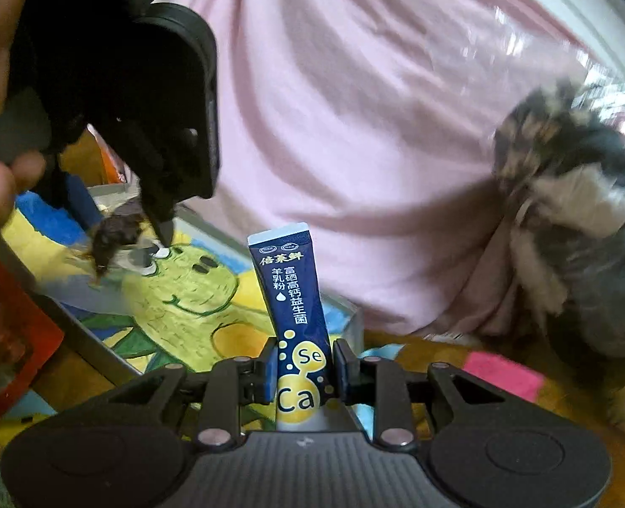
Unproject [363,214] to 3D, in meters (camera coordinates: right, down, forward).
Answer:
(0.067, -0.053, 0.408)

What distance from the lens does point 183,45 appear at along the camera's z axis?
63 mm

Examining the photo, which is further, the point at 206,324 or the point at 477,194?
the point at 477,194

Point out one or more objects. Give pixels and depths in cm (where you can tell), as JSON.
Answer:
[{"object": "narrow navy sachet", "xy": [295, 299], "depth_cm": 13.5}, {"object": "red packet", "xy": [5, 336]}]

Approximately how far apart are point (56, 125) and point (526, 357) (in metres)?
0.60

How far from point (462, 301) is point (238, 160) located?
0.38 metres

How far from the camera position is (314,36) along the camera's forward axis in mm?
398

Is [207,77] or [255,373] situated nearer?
[207,77]

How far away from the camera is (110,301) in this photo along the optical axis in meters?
0.21

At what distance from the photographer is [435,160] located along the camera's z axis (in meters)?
0.45

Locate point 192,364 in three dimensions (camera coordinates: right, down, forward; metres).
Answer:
(-0.086, 0.078, 0.201)

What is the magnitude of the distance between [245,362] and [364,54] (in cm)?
47.3

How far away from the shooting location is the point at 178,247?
35.1 cm

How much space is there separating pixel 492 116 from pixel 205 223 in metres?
0.47

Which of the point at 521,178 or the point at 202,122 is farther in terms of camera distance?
the point at 521,178

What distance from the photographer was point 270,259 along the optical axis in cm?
13.4

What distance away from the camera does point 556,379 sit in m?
0.30

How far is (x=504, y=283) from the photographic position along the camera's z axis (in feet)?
1.40
